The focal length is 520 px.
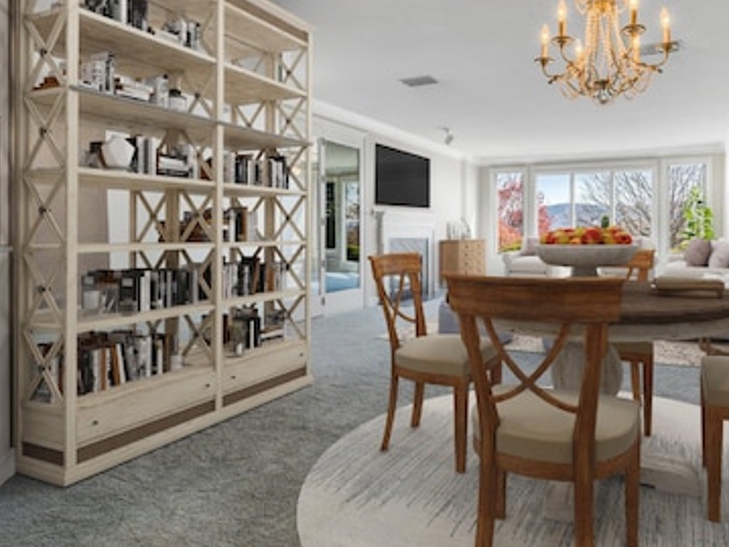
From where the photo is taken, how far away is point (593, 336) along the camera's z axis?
118 centimetres

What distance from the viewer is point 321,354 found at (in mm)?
4524

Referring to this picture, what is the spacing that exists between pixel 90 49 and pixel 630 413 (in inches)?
117

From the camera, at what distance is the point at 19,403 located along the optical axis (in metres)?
2.57

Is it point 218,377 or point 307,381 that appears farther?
point 307,381

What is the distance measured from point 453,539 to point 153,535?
101 centimetres

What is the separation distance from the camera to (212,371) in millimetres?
2998

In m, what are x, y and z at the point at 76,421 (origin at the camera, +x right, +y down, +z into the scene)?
(-1.12, 0.59, 2.44)

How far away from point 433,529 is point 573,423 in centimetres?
72

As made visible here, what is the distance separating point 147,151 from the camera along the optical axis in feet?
8.88

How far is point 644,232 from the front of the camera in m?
8.95

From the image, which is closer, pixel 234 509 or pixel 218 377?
pixel 234 509

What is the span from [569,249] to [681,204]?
27.3 feet

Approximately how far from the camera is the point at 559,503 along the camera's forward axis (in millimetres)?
1801

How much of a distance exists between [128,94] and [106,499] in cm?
173

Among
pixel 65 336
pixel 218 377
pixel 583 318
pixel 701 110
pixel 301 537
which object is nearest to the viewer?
pixel 583 318

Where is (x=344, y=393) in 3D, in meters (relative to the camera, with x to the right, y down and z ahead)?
(-0.08, 0.74, 3.42)

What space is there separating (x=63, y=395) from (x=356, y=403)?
55.7 inches

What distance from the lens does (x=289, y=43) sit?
3.42 meters

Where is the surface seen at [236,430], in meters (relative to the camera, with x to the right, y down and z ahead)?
(-0.60, 0.78, 2.90)

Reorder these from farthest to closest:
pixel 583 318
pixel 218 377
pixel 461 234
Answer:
pixel 461 234, pixel 218 377, pixel 583 318

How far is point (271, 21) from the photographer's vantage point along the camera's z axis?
3273 mm

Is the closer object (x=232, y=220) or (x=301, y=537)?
(x=301, y=537)
